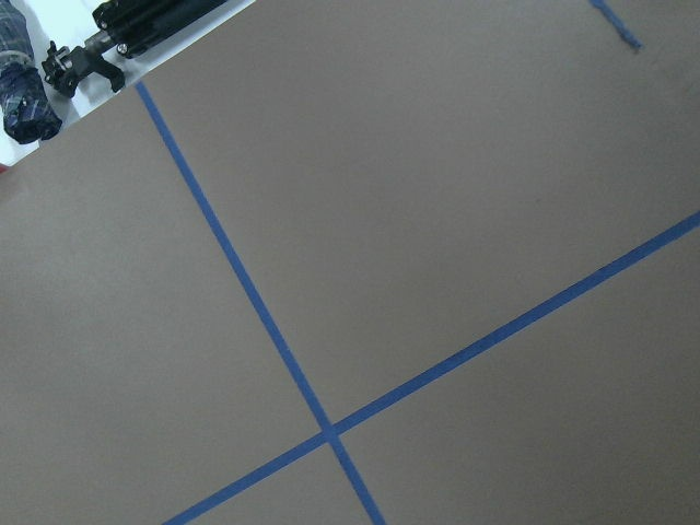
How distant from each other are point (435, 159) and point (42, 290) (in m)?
0.408

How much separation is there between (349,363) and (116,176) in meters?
0.300

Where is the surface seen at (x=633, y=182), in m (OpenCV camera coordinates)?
(0.235, -0.068, 0.420)

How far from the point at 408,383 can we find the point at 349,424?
0.063m

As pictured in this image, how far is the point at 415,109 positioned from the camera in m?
0.463

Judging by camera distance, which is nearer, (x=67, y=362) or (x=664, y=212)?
(x=664, y=212)

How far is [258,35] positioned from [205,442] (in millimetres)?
392

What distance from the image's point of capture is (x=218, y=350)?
1.532 ft

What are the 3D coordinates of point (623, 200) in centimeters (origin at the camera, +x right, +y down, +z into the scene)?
(22.7, -5.3, 42.0)

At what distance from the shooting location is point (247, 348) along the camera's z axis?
18.20 inches

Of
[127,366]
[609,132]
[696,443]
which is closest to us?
[696,443]

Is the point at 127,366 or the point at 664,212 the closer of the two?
the point at 664,212

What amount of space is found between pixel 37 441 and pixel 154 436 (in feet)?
0.408

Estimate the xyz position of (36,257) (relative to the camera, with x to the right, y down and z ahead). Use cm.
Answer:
(-31.9, -0.7, 51.6)

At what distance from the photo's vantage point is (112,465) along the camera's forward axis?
47.2 cm

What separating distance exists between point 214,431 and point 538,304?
11.98 inches

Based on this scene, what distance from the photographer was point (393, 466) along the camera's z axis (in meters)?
0.427

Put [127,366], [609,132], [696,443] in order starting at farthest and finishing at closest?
1. [127,366]
2. [609,132]
3. [696,443]

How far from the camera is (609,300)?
0.412m

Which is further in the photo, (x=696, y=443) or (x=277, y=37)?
(x=277, y=37)

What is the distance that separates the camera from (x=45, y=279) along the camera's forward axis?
20.10 inches

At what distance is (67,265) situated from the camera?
0.508 m

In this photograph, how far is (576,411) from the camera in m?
0.407
